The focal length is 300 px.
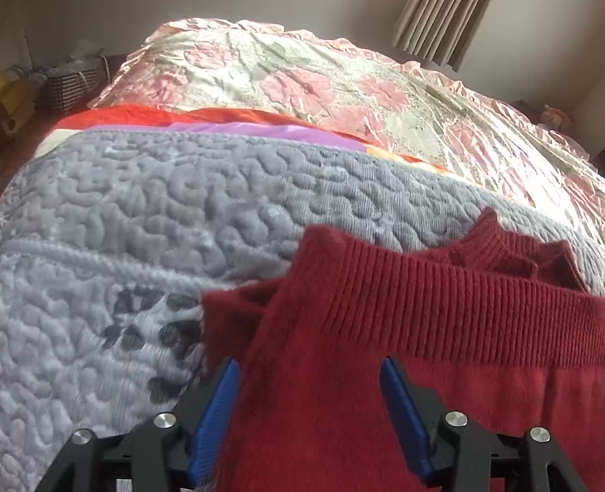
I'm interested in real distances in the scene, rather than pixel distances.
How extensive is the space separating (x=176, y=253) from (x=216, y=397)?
14.1cm

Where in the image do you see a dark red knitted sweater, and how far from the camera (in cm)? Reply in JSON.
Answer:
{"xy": [408, 342], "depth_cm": 18.3}

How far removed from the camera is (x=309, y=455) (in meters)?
0.143

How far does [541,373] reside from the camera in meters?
0.175

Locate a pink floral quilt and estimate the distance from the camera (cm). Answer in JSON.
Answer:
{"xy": [359, 96], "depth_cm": 74.4}

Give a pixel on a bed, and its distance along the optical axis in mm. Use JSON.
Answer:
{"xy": [113, 253], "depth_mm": 190}

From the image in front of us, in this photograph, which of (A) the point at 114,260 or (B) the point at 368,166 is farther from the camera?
(B) the point at 368,166

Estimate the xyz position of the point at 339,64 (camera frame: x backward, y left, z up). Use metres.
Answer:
(-0.814, -0.109, 0.574)

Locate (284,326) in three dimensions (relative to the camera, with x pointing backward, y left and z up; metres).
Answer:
(-0.168, 0.011, -0.046)

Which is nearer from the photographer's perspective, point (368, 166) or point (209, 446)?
point (209, 446)

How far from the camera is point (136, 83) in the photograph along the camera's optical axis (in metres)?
0.641

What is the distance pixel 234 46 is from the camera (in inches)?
30.27

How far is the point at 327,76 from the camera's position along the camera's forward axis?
765mm

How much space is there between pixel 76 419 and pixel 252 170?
0.763 ft

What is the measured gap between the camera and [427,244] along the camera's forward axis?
0.753ft

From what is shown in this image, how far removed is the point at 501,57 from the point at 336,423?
6.226 ft

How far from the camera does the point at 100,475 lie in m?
0.047

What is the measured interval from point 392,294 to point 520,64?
1.870m

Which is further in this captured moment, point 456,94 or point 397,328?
point 456,94

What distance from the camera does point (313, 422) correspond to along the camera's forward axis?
153mm
